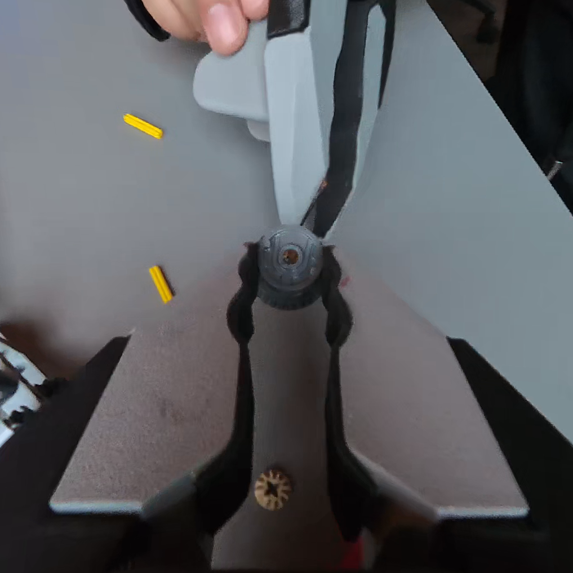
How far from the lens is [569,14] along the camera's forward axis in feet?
0.850

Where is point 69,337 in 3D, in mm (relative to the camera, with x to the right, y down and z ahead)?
(-89, 21, 186)

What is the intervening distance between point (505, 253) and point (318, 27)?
4.94 inches

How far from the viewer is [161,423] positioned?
76 millimetres

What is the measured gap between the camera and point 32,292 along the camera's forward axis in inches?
7.73

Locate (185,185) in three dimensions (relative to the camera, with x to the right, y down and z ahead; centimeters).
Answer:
(-5.0, -4.9, 22.3)

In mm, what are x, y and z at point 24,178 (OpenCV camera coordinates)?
(-129, -52, 225)

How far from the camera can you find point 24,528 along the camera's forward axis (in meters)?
0.061

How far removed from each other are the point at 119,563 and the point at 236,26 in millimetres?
167

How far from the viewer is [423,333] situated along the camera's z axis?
0.096 metres

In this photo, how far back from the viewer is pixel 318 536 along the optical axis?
152 mm

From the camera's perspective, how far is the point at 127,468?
0.068 m

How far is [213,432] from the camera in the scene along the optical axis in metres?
0.074

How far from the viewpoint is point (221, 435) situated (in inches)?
2.90
